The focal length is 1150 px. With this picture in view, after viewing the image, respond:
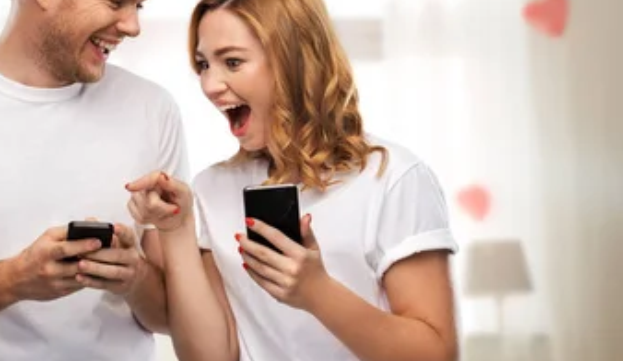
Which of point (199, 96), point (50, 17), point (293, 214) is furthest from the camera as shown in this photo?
point (199, 96)

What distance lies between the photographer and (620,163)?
347cm

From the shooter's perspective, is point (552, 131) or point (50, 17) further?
point (552, 131)

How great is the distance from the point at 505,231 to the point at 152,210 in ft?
6.86

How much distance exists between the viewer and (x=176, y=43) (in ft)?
10.8

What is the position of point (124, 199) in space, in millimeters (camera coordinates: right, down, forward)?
(-267, 28, 1632)

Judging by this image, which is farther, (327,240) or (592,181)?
(592,181)

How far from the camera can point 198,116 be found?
3.25 m

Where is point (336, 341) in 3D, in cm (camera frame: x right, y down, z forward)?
(3, 20, 147)

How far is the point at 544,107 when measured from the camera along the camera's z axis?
137 inches

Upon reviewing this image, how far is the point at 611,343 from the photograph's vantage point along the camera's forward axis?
11.2 ft

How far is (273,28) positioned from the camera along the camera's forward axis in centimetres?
154

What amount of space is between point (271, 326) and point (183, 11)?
1968 millimetres

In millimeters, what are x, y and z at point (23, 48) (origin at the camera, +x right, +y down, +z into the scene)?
(-425, -194, 1671)

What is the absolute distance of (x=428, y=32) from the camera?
11.2 feet

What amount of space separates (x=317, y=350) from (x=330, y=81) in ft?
1.19

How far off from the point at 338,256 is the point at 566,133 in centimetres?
213

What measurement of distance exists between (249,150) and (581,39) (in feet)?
7.04

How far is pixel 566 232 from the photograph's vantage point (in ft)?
11.3

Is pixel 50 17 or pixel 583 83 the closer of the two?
pixel 50 17

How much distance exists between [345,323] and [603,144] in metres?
2.27

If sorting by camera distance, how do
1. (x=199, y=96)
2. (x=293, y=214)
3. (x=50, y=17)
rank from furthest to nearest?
(x=199, y=96) > (x=50, y=17) > (x=293, y=214)

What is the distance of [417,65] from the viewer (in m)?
3.38
